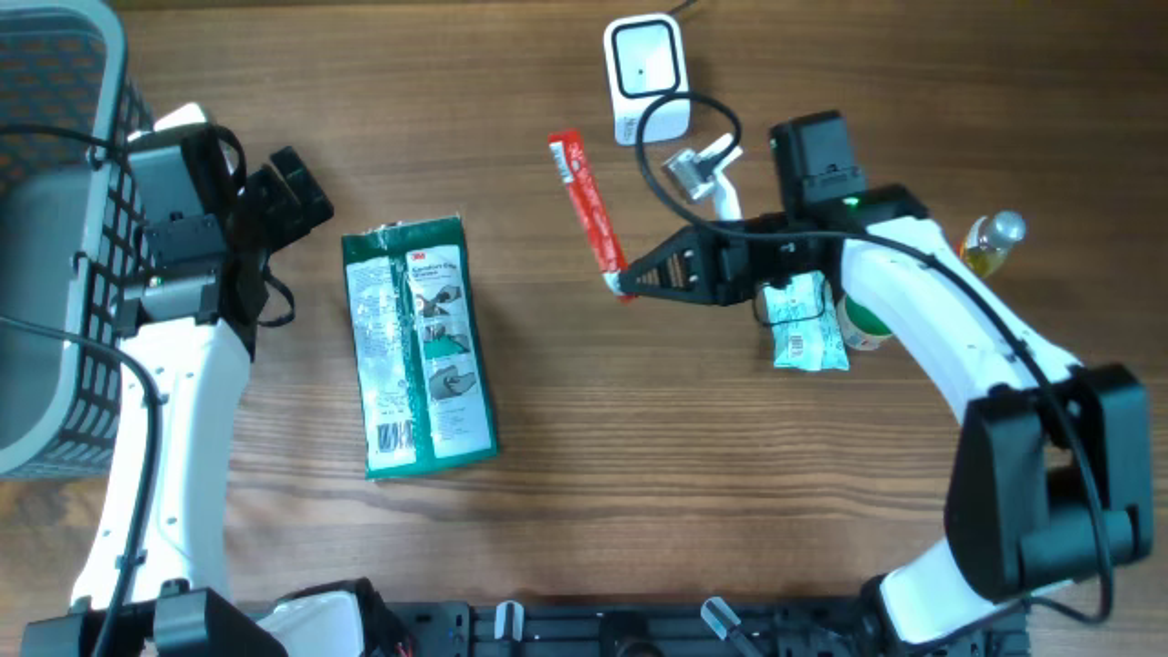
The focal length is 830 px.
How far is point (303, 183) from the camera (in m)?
0.709
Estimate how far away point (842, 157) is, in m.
0.668
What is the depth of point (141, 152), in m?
0.544
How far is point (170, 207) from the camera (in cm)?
55.7
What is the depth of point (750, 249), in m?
0.658
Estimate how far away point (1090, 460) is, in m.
0.487
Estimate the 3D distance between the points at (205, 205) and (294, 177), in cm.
14.5
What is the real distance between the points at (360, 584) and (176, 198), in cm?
34.6
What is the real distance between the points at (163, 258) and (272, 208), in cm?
13.5
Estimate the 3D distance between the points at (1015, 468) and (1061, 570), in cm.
7.1
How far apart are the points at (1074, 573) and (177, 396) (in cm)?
51.7
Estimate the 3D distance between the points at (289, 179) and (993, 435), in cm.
56.8
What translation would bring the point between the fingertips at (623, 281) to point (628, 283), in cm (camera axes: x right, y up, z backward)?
0.4, -0.2, 0.5
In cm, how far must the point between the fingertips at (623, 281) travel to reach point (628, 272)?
1.0
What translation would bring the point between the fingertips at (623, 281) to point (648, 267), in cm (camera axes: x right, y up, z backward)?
2.1, 1.2, 0.8
